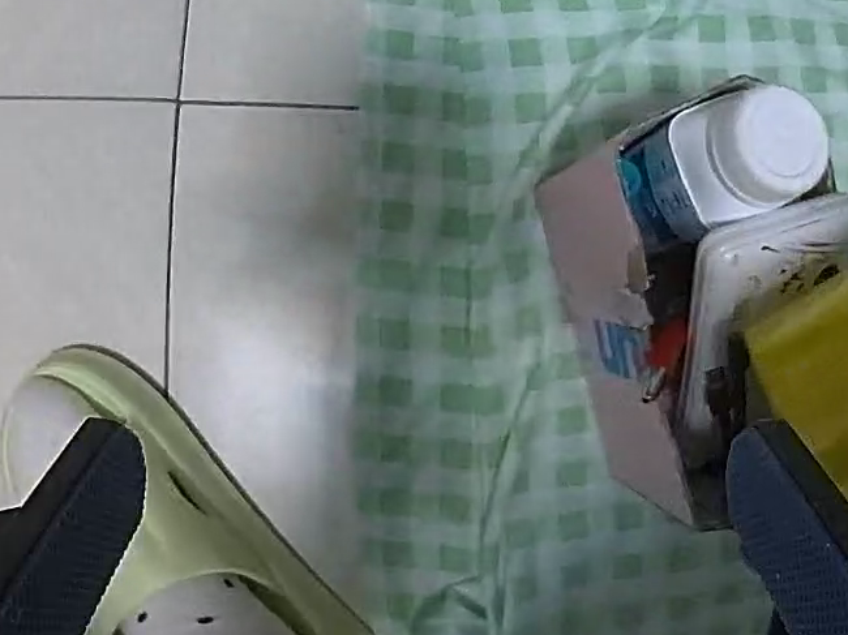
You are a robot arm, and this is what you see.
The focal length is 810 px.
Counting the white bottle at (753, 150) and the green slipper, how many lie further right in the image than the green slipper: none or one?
One

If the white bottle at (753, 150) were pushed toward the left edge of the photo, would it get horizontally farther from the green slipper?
No

